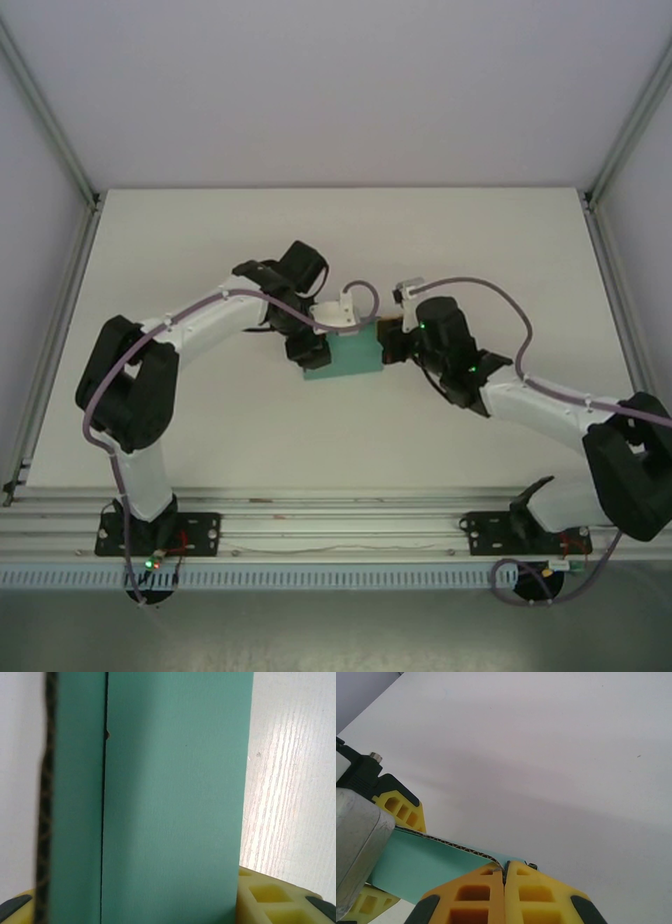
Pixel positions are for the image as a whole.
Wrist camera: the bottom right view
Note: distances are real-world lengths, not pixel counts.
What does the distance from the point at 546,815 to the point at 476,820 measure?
0.294 ft

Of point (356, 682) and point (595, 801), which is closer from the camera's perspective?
point (595, 801)

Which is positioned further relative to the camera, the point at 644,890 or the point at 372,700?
the point at 372,700

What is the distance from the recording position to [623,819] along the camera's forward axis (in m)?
0.213

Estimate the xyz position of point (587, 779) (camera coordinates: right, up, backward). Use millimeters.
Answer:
(101, 23, -251)

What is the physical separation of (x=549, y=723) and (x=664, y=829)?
0.214 metres

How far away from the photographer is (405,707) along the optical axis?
50.4 centimetres

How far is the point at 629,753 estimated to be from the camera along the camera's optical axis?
0.253m

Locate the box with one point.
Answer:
(431,861)

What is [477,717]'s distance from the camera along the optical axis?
0.390 meters

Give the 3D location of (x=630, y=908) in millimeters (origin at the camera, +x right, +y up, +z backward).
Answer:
(107, -95, -173)

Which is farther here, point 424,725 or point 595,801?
point 424,725

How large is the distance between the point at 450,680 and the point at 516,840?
46.7 centimetres

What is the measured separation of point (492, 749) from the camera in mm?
329

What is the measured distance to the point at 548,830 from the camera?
231 mm

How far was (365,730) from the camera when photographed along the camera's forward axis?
50.4 cm

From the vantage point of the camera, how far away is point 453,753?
354 millimetres

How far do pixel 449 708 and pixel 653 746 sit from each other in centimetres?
37.9
